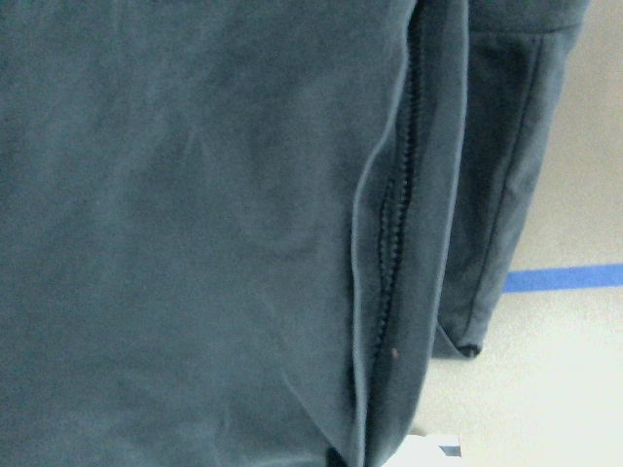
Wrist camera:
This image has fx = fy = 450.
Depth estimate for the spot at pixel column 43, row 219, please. 212 millimeters.
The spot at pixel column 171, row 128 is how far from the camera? 198 millimeters.
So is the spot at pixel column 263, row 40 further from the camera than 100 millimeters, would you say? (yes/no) Yes.
